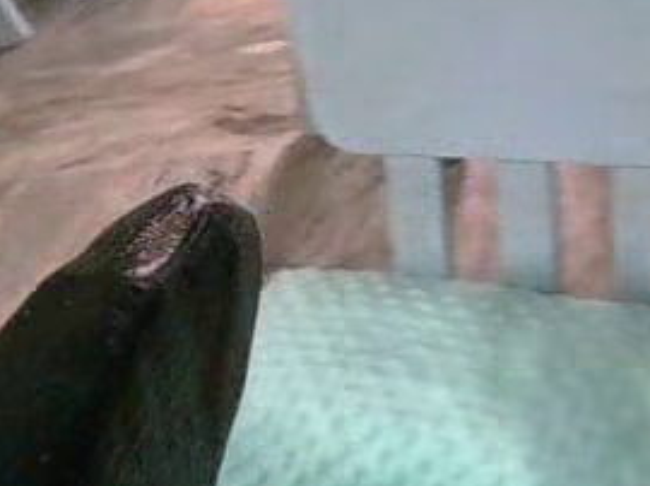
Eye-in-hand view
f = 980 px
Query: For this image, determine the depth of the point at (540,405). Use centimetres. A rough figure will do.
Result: 63 centimetres.
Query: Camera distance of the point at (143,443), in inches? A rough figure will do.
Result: 3 inches.
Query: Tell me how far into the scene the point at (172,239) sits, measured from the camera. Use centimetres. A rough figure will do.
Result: 9 centimetres.
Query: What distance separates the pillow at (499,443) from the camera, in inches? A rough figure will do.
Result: 25 inches.
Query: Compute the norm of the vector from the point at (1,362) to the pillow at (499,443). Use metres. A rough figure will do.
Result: 0.58 metres.
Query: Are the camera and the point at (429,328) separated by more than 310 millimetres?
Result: Yes.
